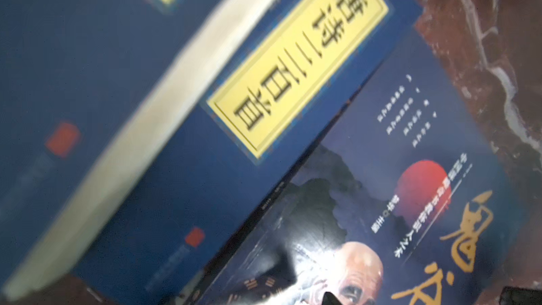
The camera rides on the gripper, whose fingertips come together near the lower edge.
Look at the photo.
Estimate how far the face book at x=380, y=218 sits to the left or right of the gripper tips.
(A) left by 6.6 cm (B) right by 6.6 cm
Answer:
B
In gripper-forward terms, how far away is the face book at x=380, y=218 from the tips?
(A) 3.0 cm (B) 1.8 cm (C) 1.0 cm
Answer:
A
